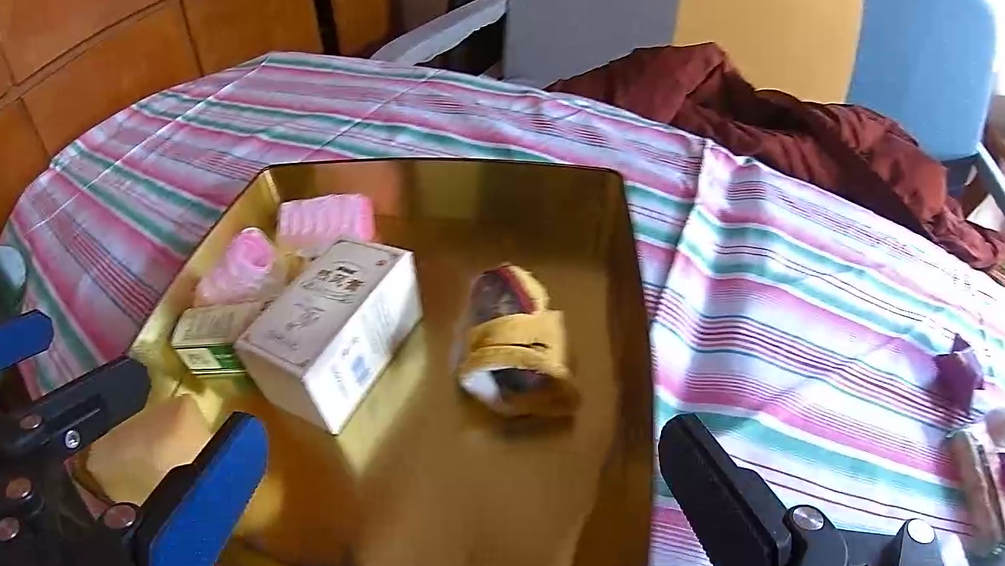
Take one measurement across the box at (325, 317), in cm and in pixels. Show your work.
Actual size ≈ 7.0 cm
Endpoints: (286, 289), (388, 362)
Apparent size = sqrt((388 - 286)^2 + (362 - 289)^2) = 125 px
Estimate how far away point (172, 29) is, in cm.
72.9
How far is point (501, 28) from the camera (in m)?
0.980
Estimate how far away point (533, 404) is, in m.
0.230
